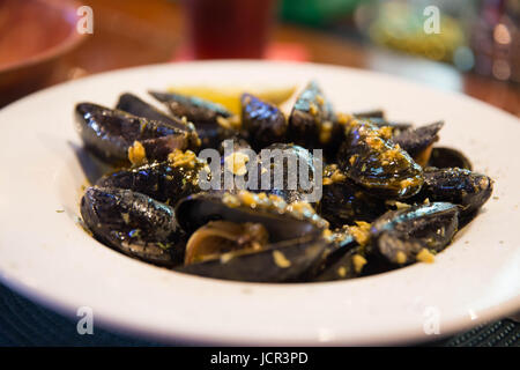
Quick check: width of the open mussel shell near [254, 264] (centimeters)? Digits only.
3.0
